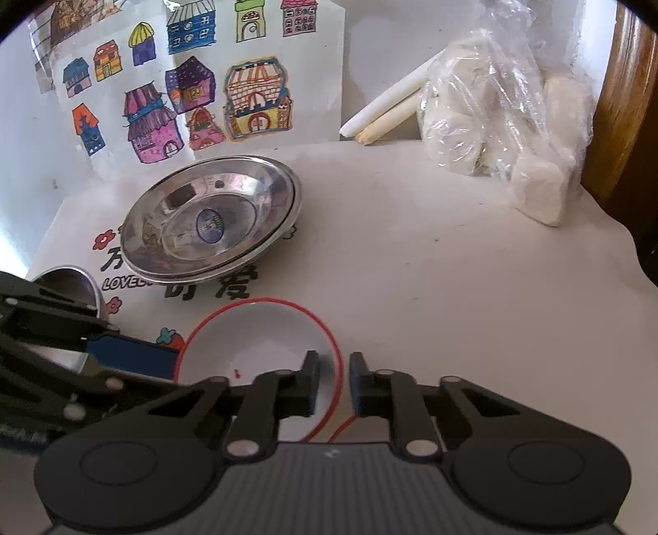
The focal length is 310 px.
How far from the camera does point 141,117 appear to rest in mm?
288

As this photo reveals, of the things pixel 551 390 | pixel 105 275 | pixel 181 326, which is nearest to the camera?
pixel 551 390

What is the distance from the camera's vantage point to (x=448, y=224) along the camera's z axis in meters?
0.262

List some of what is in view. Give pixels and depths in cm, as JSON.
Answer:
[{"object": "tablecloth", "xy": [452, 288], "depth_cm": 21.9}, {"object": "steel bowl", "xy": [72, 288], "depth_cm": 17.4}]

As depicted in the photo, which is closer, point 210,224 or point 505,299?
point 505,299

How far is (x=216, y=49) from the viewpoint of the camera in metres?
0.245

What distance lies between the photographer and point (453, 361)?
7.26 inches

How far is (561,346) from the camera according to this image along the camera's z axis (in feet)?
0.598

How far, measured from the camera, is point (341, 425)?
157 millimetres

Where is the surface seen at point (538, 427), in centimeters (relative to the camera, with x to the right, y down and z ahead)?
(4.7, 3.2, 5.2)

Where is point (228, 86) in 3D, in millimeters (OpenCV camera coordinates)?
(-123, -233, 286)

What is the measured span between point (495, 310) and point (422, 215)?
0.370 ft

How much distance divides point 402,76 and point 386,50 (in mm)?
41

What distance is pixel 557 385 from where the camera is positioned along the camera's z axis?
0.165 m

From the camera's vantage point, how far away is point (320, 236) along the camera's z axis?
256 millimetres

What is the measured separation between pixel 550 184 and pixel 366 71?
0.238m

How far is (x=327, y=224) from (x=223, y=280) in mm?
101

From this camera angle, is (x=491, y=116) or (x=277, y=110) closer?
(x=491, y=116)
